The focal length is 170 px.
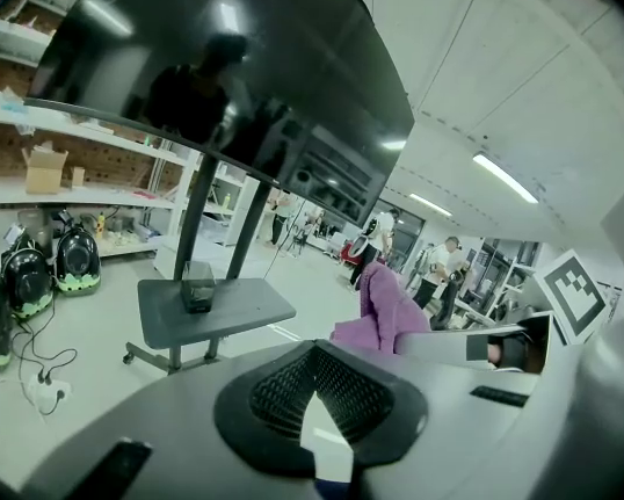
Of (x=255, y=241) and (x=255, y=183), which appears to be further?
(x=255, y=241)

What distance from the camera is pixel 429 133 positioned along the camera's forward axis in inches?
85.69

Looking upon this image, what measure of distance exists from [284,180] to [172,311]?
47.8 cm

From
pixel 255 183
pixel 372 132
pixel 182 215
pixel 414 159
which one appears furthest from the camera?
pixel 414 159

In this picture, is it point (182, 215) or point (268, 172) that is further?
point (182, 215)

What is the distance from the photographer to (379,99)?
1.877ft

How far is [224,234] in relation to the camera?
242.2 centimetres

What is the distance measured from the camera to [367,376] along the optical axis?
0.216 ft

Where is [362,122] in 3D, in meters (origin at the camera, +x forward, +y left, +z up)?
(0.584, -0.195, 0.497)

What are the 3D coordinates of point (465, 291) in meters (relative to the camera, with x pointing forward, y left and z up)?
(5.161, -5.697, -1.508)

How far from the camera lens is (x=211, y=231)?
6.926 feet

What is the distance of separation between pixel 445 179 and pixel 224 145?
14.485ft

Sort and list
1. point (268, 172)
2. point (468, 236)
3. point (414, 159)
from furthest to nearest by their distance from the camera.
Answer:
1. point (468, 236)
2. point (414, 159)
3. point (268, 172)

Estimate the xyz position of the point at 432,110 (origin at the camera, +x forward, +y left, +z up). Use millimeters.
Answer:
(1733, -1617, 1900)

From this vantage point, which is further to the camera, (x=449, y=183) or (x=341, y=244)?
(x=341, y=244)

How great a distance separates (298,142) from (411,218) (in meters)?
5.681

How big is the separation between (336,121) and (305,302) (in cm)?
192.5

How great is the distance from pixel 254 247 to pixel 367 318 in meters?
3.495

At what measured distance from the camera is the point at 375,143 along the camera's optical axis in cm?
69.3

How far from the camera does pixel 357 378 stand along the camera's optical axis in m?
0.070

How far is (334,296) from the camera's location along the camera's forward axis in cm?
265.3

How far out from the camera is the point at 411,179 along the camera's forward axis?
4.086 metres

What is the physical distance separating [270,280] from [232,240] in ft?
3.719
